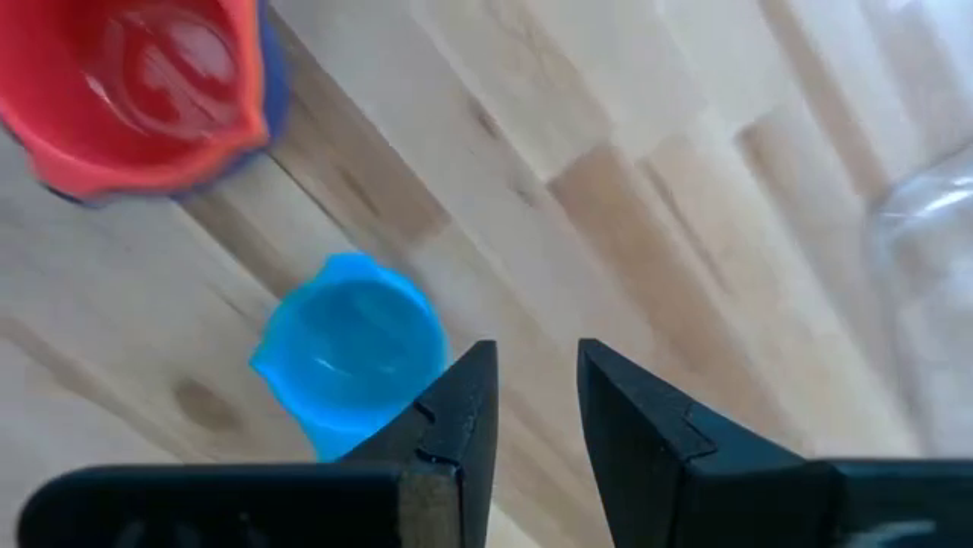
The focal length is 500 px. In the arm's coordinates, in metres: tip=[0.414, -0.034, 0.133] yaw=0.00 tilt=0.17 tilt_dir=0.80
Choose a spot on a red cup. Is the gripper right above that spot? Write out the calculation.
Red cup: pixel (133, 73)
Going straight down, the gripper lands at: (483, 247)
Gap right in the image: about -0.136 m
Gap up in the image: about 0.074 m
Image right, in the arm's axes = (cos(yaw), sin(yaw)) = (cos(0.00), sin(0.00)) = (1.000, 0.000)
Image up, in the arm's axes = (-sin(yaw), cos(yaw)) = (0.000, 1.000)
Move = gap right * image right + gap up * image up = -0.136 * (1.000, 0.000) + 0.074 * (0.000, 1.000) = (-0.136, 0.074) m
Target = tip + move = (0.414, -0.034) + (-0.136, 0.074) = (0.278, 0.040) m
Length of the move = sqrt((-0.136)^2 + 0.074^2) = 0.155 m
Lined up (within 0.02 m)? 0.155 >= 0.02, so no
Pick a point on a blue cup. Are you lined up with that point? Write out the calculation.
Blue cup: pixel (350, 358)
Going straight down, the gripper lands at: (483, 247)
Gap right in the image: about -0.066 m
Gap up in the image: about -0.051 m
Image right, in the arm's axes = (cos(yaw), sin(yaw)) = (cos(0.00), sin(0.00)) = (1.000, 0.000)
Image up, in the arm's axes = (-sin(yaw), cos(yaw)) = (0.000, 1.000)
Move = gap right * image right + gap up * image up = -0.066 * (1.000, 0.000) + (-0.051) * (0.000, 1.000) = (-0.066, -0.051) m
Target = tip + move = (0.414, -0.034) + (-0.066, -0.051) = (0.348, -0.085) m
Length of the move = sqrt((-0.066)^2 + (-0.051)^2) = 0.083 m
Lined up (within 0.02 m)? 0.083 >= 0.02, so no
